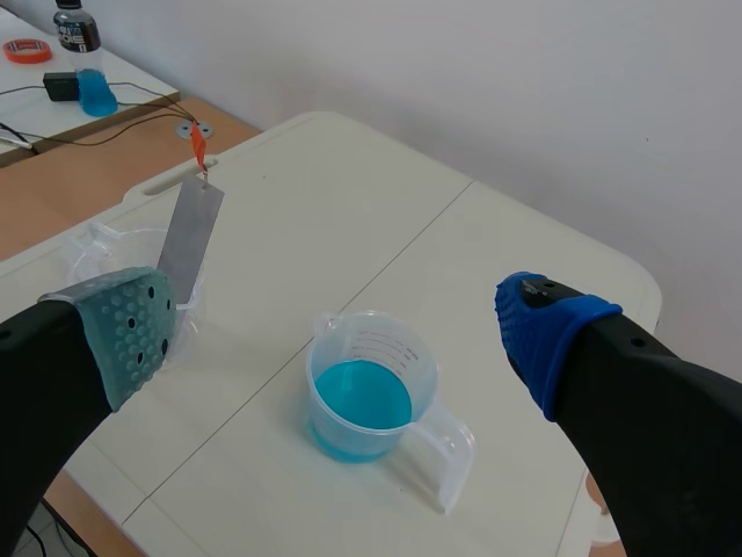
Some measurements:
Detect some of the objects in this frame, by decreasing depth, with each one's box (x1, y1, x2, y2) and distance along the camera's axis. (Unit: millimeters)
orange tape roll: [2, 38, 52, 64], 1030 mm
black power adapter: [43, 72, 79, 102], 920 mm
plastic bottle: [53, 0, 117, 117], 812 mm
clear plastic measuring cup: [63, 223, 203, 364], 348 mm
clear plastic measuring cup: [306, 312, 477, 512], 288 mm

